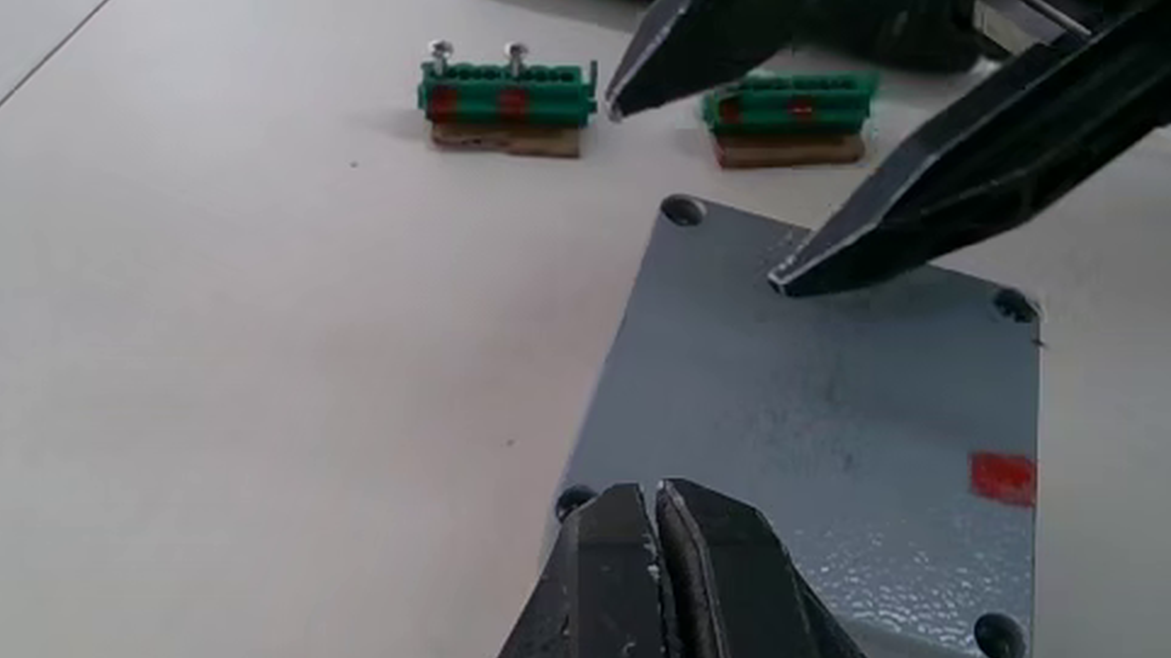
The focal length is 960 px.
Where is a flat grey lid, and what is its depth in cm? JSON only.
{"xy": [829, 404], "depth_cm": 14.5}
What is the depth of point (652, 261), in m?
0.155
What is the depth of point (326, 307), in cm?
22.4
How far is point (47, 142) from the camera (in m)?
0.251
